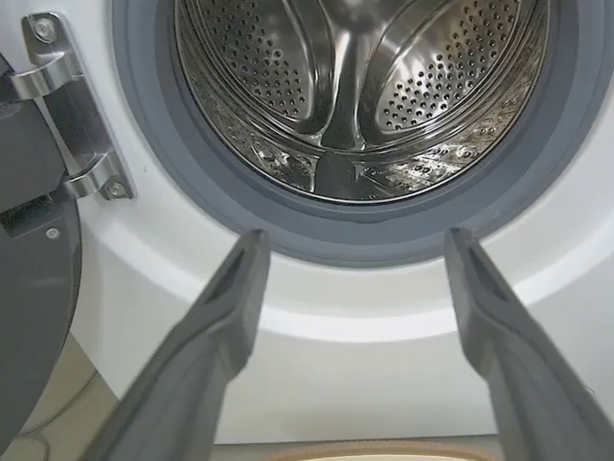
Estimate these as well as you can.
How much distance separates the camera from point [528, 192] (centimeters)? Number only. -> 33.4
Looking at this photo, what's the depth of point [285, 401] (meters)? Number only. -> 0.516
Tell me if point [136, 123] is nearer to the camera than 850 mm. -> yes
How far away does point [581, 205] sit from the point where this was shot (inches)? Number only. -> 13.3
